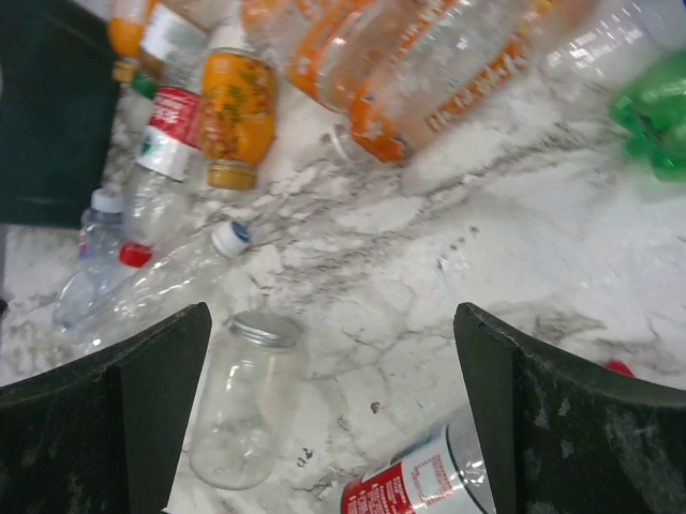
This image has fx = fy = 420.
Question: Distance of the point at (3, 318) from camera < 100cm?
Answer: Yes

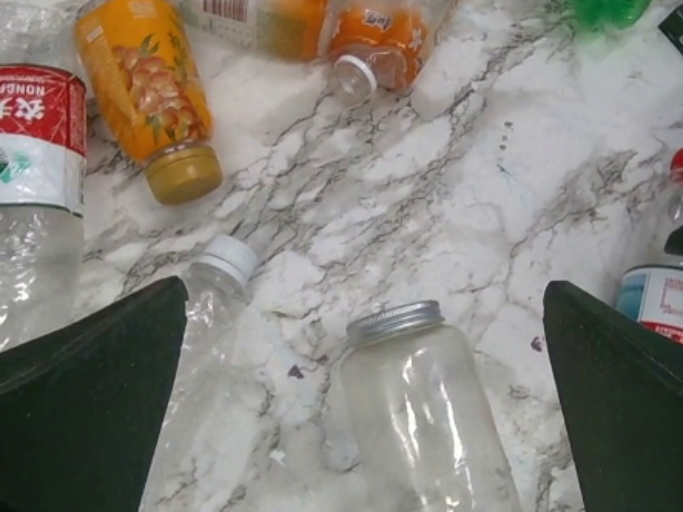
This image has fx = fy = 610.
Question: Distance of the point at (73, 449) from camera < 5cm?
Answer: No

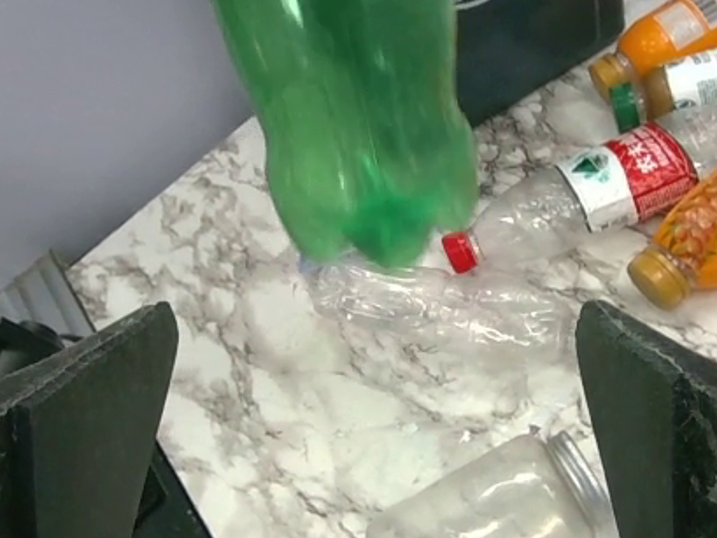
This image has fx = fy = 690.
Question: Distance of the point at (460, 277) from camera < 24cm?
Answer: No

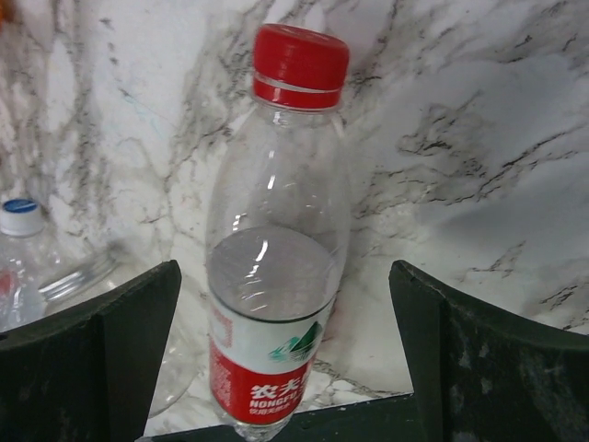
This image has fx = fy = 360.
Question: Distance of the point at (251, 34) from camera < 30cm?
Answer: Yes

